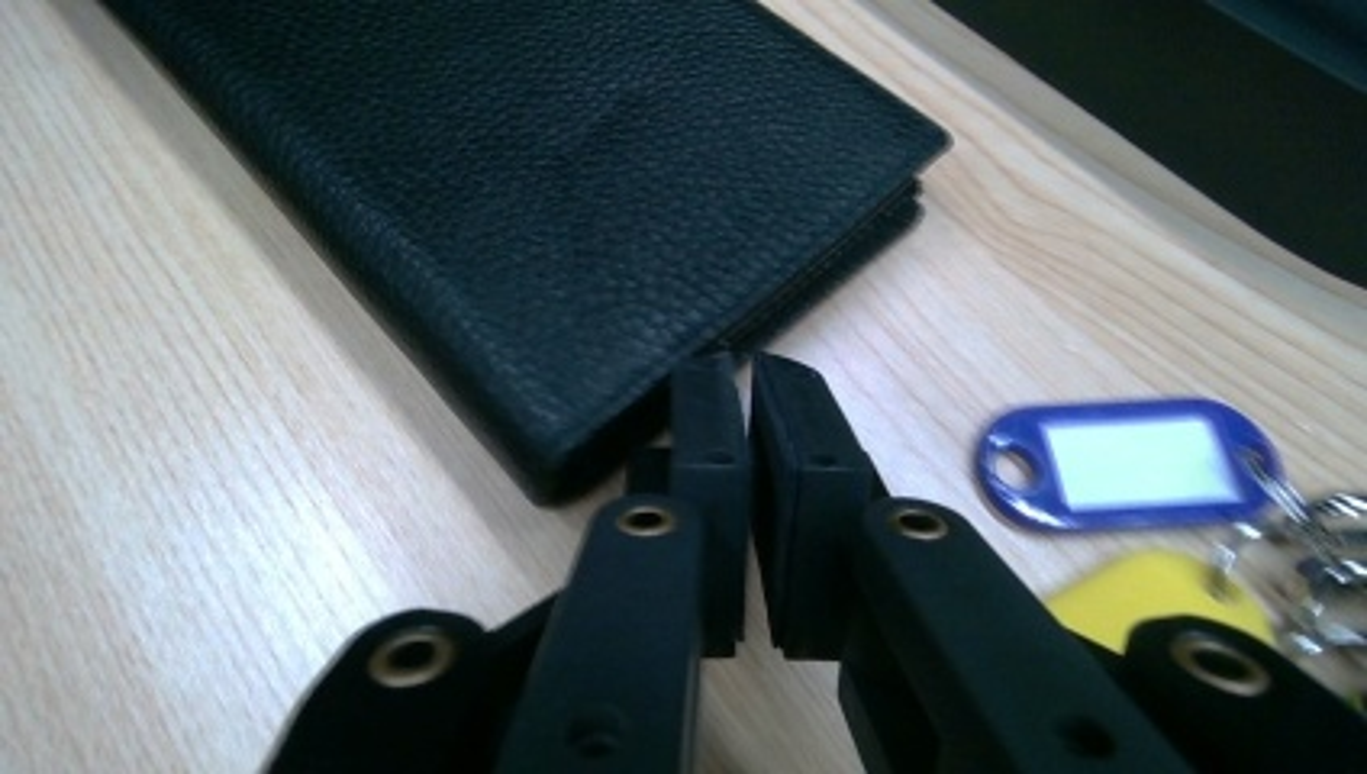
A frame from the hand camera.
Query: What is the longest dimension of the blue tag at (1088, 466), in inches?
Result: around 1.8 inches
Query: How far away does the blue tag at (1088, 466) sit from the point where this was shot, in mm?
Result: around 110 millimeters
